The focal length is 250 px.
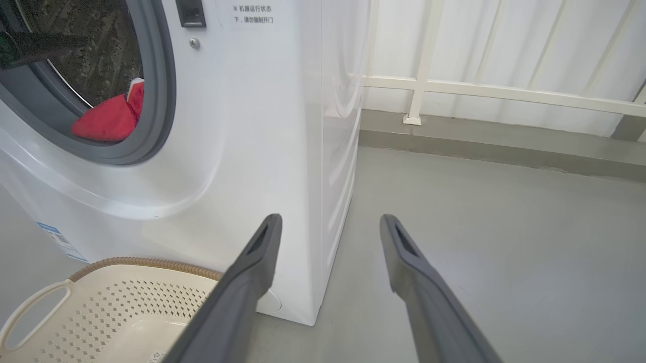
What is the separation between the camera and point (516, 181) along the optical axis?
2.753 ft

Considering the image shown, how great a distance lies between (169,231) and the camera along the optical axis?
35.5cm

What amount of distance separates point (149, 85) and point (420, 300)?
29.2cm

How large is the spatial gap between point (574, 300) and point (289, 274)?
607mm

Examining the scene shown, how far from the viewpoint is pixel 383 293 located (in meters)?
0.514

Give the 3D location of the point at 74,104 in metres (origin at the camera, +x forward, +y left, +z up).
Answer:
(0.371, 0.388, 0.151)

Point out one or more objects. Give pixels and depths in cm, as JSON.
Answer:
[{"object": "washing machine", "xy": [252, 152], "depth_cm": 23.4}, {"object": "small blue label", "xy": [57, 239], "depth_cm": 49.7}, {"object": "grey gasket", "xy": [160, 91], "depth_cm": 23.7}]

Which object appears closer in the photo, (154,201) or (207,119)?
(207,119)

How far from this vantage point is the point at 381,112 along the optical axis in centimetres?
113.1

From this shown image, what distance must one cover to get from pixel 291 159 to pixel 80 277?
0.418m

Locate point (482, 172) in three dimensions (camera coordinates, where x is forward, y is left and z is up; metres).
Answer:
(0.881, -0.581, 0.102)

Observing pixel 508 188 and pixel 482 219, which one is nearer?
pixel 482 219

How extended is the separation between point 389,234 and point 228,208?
0.790 ft

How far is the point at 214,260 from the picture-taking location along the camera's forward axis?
37.3cm

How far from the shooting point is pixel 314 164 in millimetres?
251

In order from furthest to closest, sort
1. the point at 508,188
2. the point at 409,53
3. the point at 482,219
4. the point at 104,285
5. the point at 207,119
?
the point at 409,53, the point at 508,188, the point at 482,219, the point at 104,285, the point at 207,119

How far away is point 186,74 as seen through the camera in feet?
0.735

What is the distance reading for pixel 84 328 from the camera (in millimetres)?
388
